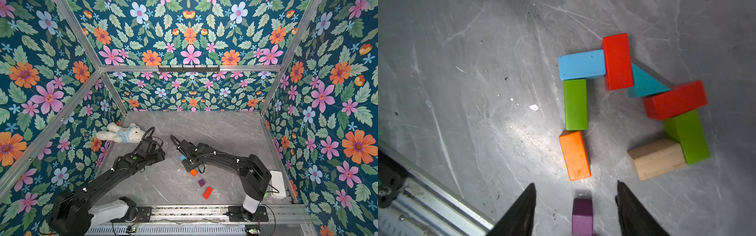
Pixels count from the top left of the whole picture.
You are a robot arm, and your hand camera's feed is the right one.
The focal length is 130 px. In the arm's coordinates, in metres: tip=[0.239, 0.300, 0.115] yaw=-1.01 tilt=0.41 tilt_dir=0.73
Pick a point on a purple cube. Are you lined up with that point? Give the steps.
Purple cube: pixel (582, 216)
Going straight down, the gripper lands at: (575, 154)
Gap right in the picture ≈ 0.011 m
Gap up in the picture ≈ -0.082 m
Picture right, in the arm's axes = (cos(yaw), sin(yaw)) = (cos(-1.01), sin(-1.01)) = (0.532, -0.847)
Picture up, in the arm's axes = (-sin(yaw), cos(yaw)) = (0.847, 0.532)
Move = gap right · picture right + gap up · picture up = 0.011 · (0.532, -0.847) + (-0.082) · (0.847, 0.532) = (-0.064, -0.053) m
New position = tip + move = (0.239, 0.300) + (-0.064, -0.053) = (0.175, 0.247) m
Length of the move = √((-0.064)² + (-0.053)²) = 0.083 m
Lined up (within 0.02 m)? 0.083 ≥ 0.02, so no
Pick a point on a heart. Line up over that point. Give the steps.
Heart: pixel (617, 67)
Going straight down, the gripper lands at: (575, 154)
Gap right in the picture ≈ 0.049 m
Gap up in the picture ≈ 0.102 m
Picture right, in the arm's axes = (cos(yaw), sin(yaw)) = (cos(-1.01), sin(-1.01)) = (0.532, -0.847)
Picture up, in the arm's axes = (-sin(yaw), cos(yaw)) = (0.847, 0.532)
Move = gap right · picture right + gap up · picture up = 0.049 · (0.532, -0.847) + 0.102 · (0.847, 0.532) = (0.112, 0.013) m
New position = tip + move = (0.239, 0.300) + (0.112, 0.013) = (0.351, 0.313) m
Length of the move = √(0.112² + 0.013²) = 0.113 m
Lined up to begin with (within 0.02 m)? 0.113 ≥ 0.02, so no
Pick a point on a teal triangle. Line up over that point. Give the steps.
Teal triangle: pixel (644, 83)
Going straight down, the gripper lands at: (575, 154)
Gap right in the picture ≈ 0.082 m
Gap up in the picture ≈ 0.083 m
Picture right, in the arm's axes = (cos(yaw), sin(yaw)) = (cos(-1.01), sin(-1.01)) = (0.532, -0.847)
Picture up, in the arm's axes = (-sin(yaw), cos(yaw)) = (0.847, 0.532)
Move = gap right · picture right + gap up · picture up = 0.082 · (0.532, -0.847) + 0.083 · (0.847, 0.532) = (0.114, -0.025) m
New position = tip + move = (0.239, 0.300) + (0.114, -0.025) = (0.353, 0.275) m
Length of the move = √(0.114² + (-0.025)²) = 0.117 m
Lined up to begin with (within 0.02 m)? 0.117 ≥ 0.02, so no
